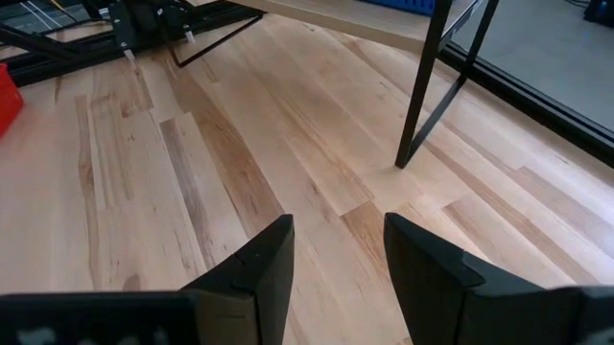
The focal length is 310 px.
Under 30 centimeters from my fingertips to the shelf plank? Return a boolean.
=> True
